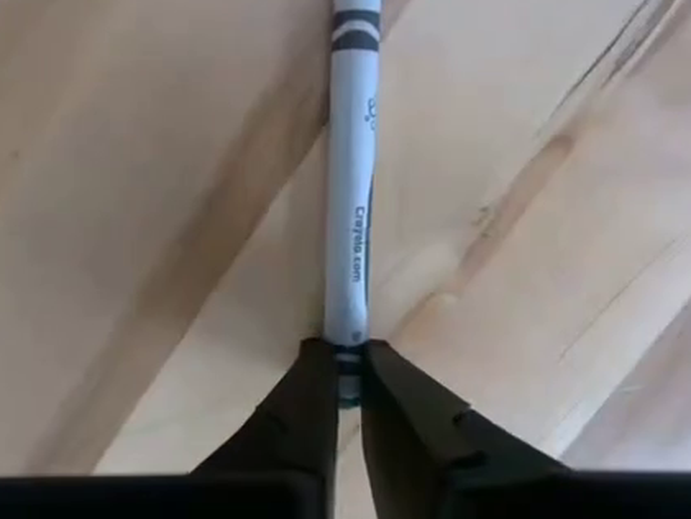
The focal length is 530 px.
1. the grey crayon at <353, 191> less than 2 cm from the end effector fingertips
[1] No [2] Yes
1
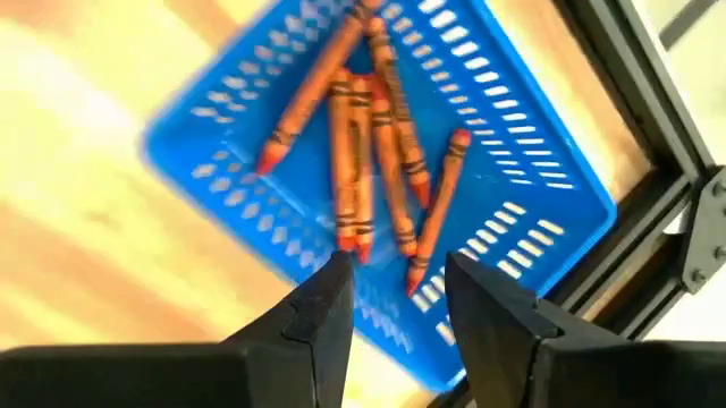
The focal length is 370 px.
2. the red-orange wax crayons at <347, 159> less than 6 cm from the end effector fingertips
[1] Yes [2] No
2
